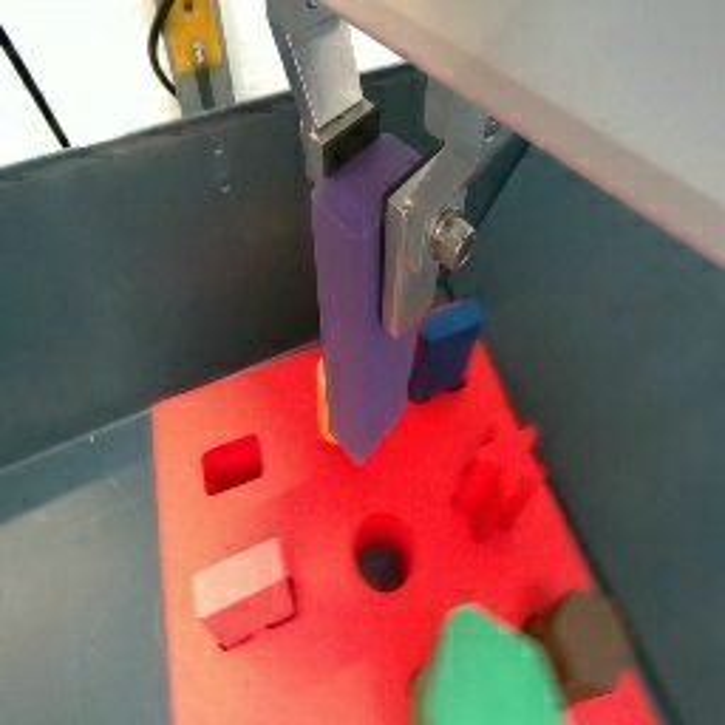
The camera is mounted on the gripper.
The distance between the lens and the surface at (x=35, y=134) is 31.1 centimetres.
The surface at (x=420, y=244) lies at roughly 12.6 centimetres from the camera.
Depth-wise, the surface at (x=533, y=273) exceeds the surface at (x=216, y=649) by 12.1 centimetres.
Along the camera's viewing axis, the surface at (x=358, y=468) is 27.8 centimetres out.
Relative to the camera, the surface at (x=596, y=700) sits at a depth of 22.6 centimetres.
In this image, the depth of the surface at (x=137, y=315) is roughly 31.1 centimetres.
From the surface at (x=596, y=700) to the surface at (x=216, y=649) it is 19.8 centimetres.
